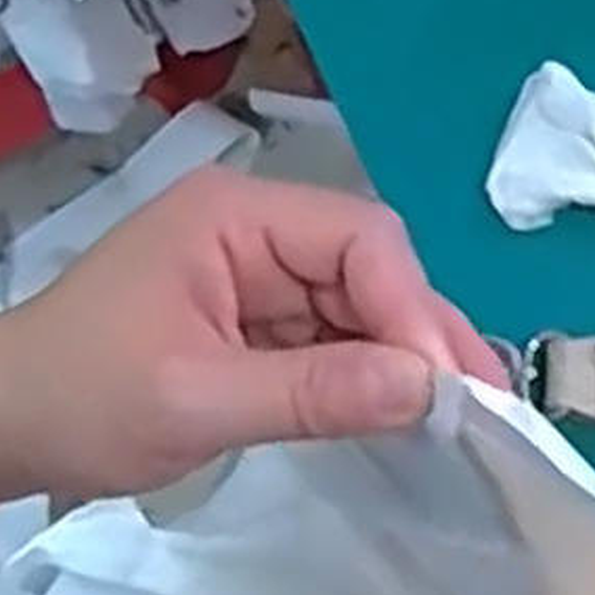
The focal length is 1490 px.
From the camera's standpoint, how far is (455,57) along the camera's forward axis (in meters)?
0.449

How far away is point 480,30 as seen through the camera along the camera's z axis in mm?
450

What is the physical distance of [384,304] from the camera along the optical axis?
1.047ft

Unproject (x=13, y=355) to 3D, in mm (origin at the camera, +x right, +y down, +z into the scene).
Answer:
(-62, 12, 342)

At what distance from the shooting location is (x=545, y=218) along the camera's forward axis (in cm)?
43.3

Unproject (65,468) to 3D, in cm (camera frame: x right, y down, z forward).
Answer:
(-4.9, 3.7, 33.5)

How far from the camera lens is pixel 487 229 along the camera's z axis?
1.415 ft

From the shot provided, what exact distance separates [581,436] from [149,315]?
5.67 inches

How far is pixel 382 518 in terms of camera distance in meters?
0.515

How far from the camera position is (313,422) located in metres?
0.319

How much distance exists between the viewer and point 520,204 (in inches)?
16.93

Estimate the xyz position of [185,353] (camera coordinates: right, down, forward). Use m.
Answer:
(-0.023, 0.011, 0.319)

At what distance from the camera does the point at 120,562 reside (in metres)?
0.575
